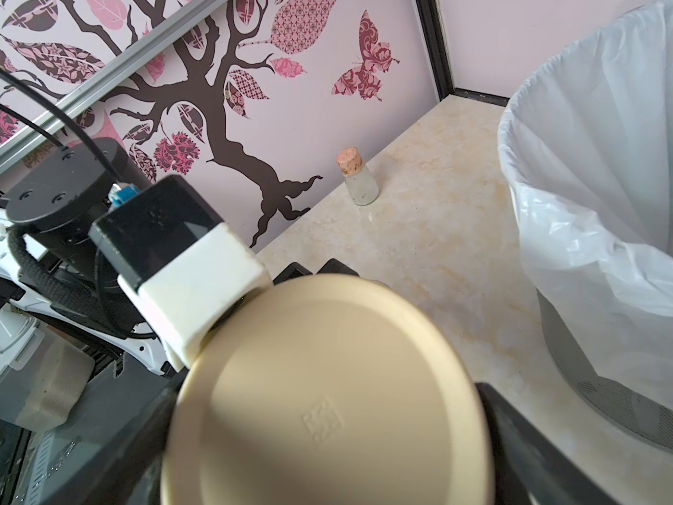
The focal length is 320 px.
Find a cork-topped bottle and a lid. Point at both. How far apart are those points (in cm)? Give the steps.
Cork-topped bottle: pixel (359, 179), depth ≈ 67.3 cm
Lid: pixel (330, 420), depth ≈ 7.7 cm
Offset in the image plane ≈ 14.3 cm
Depth offset = 67.3 - 7.7 = 59.6 cm
Straight-line distance = √(offset in the image plane² + depth offset²) = √(14.3² + 59.6²) = 61.3 cm
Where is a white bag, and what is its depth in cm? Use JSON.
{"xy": [651, 129], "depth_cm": 28.8}
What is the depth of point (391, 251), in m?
0.599
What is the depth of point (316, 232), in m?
0.730
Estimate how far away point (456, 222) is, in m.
0.571
